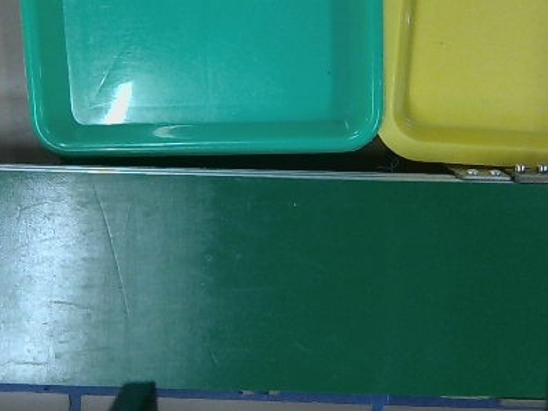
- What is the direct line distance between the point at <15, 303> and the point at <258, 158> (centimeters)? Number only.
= 19.6
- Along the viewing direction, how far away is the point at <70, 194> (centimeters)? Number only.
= 42.8
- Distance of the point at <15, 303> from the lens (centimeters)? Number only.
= 44.7
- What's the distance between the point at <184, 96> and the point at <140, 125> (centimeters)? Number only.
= 4.0
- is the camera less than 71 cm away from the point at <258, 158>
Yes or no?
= yes
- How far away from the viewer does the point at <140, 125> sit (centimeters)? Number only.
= 48.3
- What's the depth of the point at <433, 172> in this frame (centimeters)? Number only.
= 46.9
